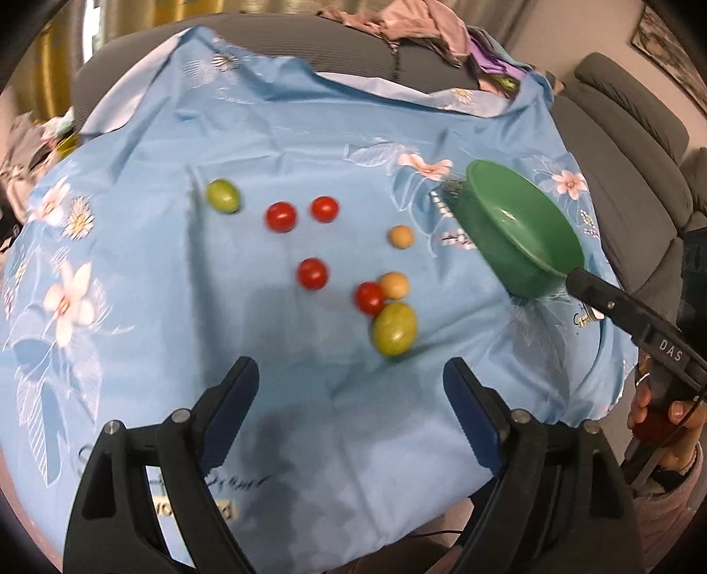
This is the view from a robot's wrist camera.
I want to know how far the green bowl @ column 521, row 234 is from the camera. Measure in cm. Answer in a sentence. The green bowl @ column 521, row 234 has a depth from the camera of 37 cm.
I want to know how far the green fruit @ column 396, row 323 is from the camera. Measure in cm. Answer in a sentence. The green fruit @ column 396, row 323 has a depth from the camera of 20 cm.
Estimate the green fruit @ column 396, row 323's real width, not how big it looks in the image. Measure in cm. Answer in a sentence. The green fruit @ column 396, row 323 has a width of 3 cm.
Work out how far the green bowl @ column 521, row 234 is from the green fruit @ column 396, row 323. Measure in cm. Answer in a sentence. The straight-line distance between the green bowl @ column 521, row 234 and the green fruit @ column 396, row 323 is 31 cm.
